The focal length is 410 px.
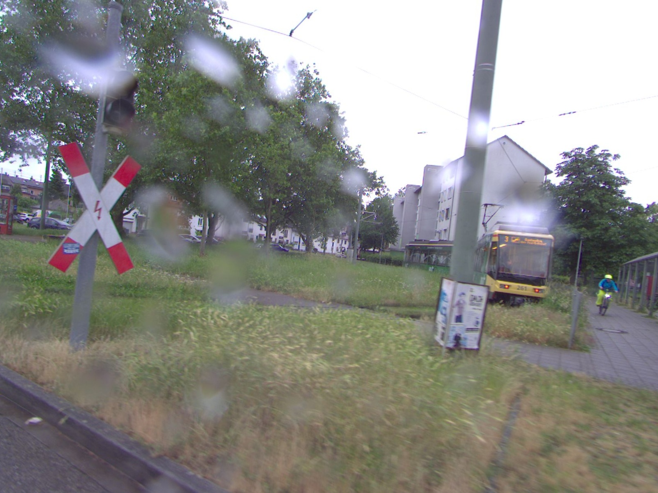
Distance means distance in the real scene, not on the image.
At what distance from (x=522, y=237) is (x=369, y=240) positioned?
55978 millimetres

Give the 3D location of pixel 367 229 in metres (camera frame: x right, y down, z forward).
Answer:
(6.66, -2.73, 70.69)

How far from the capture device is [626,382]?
5.79 m

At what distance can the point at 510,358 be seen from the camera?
5843 millimetres

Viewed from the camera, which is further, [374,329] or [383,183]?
[383,183]

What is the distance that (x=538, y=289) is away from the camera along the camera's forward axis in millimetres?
15050

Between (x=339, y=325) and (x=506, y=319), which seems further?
(x=506, y=319)

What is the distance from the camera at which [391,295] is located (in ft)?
43.1

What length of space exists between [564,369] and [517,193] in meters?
50.1

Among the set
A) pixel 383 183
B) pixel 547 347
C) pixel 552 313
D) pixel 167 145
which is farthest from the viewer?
pixel 383 183

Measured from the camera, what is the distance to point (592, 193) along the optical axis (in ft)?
115

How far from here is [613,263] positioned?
3373 cm

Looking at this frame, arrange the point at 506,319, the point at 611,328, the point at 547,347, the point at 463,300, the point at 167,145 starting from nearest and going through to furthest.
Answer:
the point at 463,300
the point at 547,347
the point at 506,319
the point at 611,328
the point at 167,145

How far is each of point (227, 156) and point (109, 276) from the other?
10.5m

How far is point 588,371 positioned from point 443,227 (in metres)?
50.3

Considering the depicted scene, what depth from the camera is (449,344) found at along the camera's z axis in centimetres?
540

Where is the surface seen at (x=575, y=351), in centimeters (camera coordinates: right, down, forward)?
(487, 201, 812)

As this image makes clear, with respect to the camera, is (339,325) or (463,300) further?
(339,325)

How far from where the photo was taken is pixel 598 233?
33.3 metres

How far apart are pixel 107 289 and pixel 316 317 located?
477 centimetres

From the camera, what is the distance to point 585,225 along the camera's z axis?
37927 millimetres

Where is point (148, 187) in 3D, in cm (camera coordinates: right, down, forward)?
(-194, -60, 432)

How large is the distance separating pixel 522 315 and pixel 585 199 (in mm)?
29036
